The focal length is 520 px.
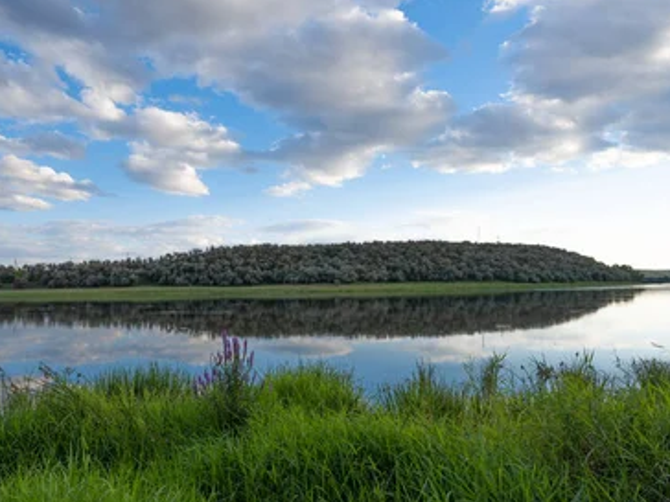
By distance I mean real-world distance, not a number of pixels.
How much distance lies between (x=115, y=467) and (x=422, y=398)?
4.57 m

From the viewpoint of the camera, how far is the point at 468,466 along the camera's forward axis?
4.40 metres

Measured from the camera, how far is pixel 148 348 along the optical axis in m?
20.2

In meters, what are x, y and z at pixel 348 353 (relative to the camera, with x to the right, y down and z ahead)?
(0.39, 3.74, 18.73)

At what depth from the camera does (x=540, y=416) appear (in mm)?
5135

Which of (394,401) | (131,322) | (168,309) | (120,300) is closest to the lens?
(394,401)

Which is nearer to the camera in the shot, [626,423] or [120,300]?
[626,423]

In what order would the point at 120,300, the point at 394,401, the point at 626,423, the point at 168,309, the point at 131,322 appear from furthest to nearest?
1. the point at 120,300
2. the point at 168,309
3. the point at 131,322
4. the point at 394,401
5. the point at 626,423

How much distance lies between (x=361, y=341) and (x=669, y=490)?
19.0 metres

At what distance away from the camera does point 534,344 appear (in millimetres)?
21963

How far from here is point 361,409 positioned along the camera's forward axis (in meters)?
7.71

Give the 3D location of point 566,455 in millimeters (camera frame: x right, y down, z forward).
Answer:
(1787, 1635, 4414)

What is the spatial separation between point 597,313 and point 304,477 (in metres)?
40.7

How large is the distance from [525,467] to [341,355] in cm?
1443

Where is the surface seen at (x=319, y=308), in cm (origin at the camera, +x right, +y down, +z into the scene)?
(-174, 562, 4992)

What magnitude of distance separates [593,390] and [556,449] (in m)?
1.33

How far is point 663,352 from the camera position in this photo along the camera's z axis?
19028mm

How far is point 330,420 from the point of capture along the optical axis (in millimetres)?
6061

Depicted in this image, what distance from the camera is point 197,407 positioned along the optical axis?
23.3 feet

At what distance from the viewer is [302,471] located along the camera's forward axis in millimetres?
4879

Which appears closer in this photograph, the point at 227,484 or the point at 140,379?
the point at 227,484

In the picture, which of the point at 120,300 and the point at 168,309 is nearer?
the point at 168,309

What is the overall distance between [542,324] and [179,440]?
29178mm
